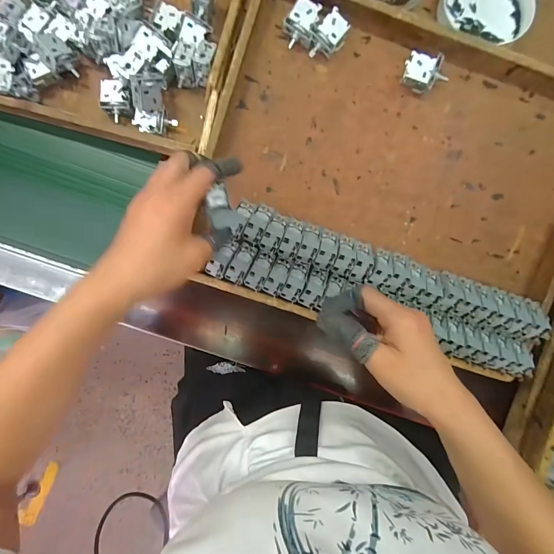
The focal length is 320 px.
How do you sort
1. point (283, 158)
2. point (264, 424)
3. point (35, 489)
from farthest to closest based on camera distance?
point (35, 489), point (283, 158), point (264, 424)

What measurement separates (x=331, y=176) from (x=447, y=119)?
16.8 centimetres

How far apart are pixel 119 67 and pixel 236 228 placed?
25.1cm

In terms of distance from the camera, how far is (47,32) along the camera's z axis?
0.41 meters

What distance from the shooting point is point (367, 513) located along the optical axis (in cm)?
22.2

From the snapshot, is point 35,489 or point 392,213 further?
point 35,489

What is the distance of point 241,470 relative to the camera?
34.1cm

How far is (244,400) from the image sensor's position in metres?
0.42

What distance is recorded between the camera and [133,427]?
3.712 feet

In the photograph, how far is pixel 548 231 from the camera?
44.5 cm

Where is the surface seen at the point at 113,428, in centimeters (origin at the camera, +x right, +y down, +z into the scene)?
(-57.9, 53.7, 112.3)

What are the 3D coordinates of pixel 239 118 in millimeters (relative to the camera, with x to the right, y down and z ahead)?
(-50, -211, 420)

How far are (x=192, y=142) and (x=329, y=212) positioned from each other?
0.708 ft

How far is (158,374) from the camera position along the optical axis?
1153 millimetres

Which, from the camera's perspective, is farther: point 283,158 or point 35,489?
point 35,489

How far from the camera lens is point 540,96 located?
41.1 cm

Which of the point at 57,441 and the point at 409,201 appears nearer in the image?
the point at 409,201

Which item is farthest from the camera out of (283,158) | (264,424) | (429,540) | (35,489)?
(35,489)

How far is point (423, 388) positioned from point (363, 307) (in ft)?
0.28

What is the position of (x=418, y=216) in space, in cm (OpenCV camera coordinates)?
(19.8, -8.5, 44.4)

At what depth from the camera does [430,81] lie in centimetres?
39.8

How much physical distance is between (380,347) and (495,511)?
0.539 feet

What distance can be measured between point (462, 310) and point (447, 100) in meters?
0.28
